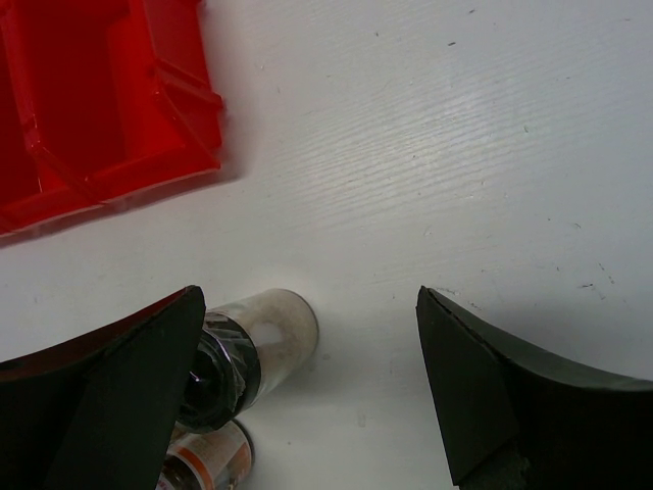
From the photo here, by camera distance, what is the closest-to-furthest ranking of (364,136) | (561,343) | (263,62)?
1. (561,343)
2. (364,136)
3. (263,62)

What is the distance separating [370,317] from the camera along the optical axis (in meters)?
0.289

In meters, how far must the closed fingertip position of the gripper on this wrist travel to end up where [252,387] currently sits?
0.095

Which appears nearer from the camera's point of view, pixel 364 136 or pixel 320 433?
pixel 364 136

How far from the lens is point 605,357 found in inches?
9.36

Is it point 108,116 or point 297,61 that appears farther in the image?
point 108,116

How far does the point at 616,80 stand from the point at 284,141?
0.214 metres

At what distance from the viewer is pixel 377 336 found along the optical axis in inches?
11.34

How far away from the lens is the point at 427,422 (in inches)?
10.99

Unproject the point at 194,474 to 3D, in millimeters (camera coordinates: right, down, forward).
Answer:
(-91, 152, 271)

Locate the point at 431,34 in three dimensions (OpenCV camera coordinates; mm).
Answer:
(68, -143, 260)

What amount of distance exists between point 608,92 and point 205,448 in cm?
35.2

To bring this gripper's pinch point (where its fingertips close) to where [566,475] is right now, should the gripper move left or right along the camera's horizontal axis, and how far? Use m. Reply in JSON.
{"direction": "right", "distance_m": 0.046}

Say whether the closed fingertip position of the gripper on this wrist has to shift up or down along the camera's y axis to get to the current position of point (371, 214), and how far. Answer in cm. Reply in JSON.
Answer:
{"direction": "up", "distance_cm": 4.2}

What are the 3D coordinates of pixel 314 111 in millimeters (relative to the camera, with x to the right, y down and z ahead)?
(-9, -102, 293)

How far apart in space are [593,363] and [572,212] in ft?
0.304

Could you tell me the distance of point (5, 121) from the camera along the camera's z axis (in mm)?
378

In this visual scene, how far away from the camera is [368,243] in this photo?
28.5cm

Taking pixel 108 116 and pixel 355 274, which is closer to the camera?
pixel 355 274

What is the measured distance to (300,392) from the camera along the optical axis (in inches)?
12.34

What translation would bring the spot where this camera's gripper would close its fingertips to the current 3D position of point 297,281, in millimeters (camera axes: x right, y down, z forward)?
(-16, 6, 158)

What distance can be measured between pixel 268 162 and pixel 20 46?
195 millimetres

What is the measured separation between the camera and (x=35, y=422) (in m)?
0.060

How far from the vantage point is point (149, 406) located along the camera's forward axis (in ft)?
0.332

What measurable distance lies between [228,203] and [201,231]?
3.5 centimetres

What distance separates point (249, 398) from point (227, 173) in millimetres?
182

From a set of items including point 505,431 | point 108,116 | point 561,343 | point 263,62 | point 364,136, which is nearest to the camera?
point 505,431
